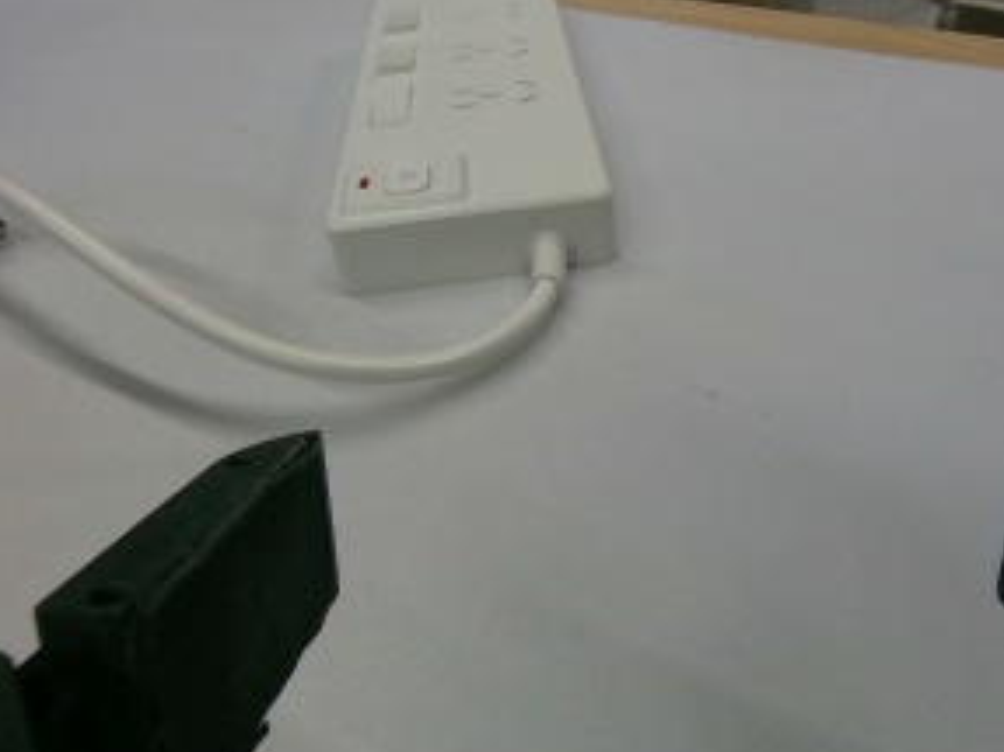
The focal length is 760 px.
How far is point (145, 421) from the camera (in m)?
0.204
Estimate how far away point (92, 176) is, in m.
0.304
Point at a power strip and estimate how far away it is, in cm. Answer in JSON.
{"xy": [470, 166], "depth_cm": 24.1}
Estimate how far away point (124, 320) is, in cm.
23.6
